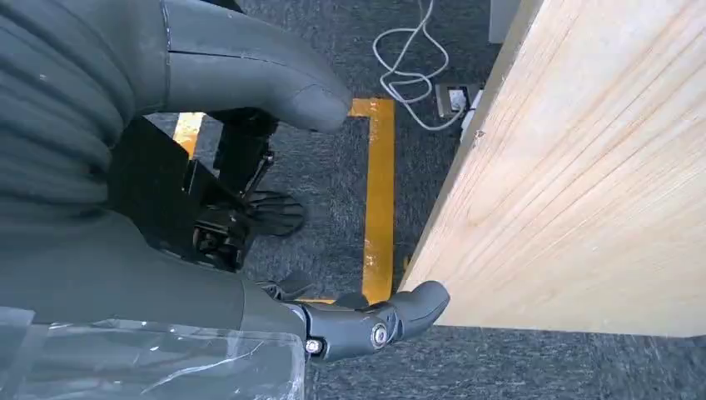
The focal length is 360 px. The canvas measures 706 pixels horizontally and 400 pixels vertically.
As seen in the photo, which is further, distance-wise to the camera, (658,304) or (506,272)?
(658,304)

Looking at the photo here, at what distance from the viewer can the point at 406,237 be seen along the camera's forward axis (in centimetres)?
80.7

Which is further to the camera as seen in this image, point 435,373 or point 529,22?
point 435,373

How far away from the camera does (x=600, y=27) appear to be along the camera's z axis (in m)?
0.127

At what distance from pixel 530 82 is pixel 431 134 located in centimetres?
81.4

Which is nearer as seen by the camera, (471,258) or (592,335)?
(471,258)

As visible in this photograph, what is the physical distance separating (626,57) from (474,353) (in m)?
0.666

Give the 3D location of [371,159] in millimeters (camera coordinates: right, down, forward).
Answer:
(45, -108, 904)

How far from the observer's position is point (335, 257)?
0.782 meters

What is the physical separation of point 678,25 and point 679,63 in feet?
0.068

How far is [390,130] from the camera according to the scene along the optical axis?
0.949 m

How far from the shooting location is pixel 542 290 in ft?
1.478

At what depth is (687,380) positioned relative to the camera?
0.675m

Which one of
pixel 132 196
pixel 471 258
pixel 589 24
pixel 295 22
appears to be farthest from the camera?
pixel 295 22

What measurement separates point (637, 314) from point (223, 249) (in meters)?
0.605

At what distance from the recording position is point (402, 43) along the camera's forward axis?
3.647 ft

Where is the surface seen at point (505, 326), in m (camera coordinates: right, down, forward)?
(0.294, 0.239, 0.692)

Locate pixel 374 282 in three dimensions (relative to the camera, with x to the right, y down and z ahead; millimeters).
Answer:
(43, 169, 759)

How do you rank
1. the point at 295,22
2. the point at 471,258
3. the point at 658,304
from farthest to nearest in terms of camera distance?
the point at 295,22 → the point at 658,304 → the point at 471,258

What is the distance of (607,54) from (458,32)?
113.6cm

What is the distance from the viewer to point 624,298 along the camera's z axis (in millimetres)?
467

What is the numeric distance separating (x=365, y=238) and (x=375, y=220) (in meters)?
0.050

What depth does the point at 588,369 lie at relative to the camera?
2.227 feet
